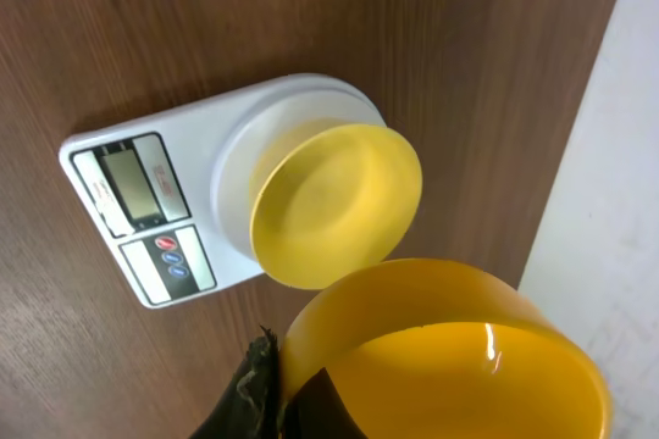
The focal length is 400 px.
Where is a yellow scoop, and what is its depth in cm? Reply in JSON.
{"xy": [446, 359], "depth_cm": 11.2}
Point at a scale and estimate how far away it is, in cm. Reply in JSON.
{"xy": [159, 170], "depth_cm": 25.6}
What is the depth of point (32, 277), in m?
0.285
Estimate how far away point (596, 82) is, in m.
0.401
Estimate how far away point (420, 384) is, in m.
0.114
